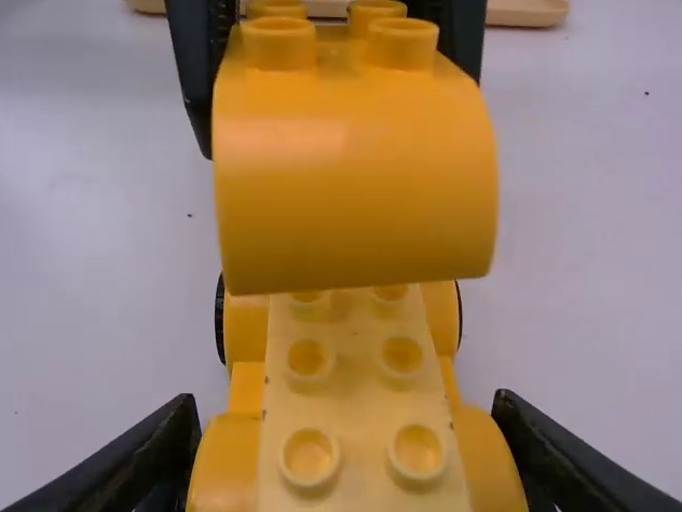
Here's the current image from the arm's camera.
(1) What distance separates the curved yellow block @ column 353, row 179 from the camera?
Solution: 48 millimeters.
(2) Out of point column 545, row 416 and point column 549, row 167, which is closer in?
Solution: Point column 545, row 416.
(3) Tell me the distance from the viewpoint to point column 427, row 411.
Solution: 70 millimeters.
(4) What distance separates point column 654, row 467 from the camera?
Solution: 103 millimeters.
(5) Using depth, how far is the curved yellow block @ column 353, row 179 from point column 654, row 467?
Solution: 112 millimeters.
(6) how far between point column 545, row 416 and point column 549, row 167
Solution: 156 millimeters.
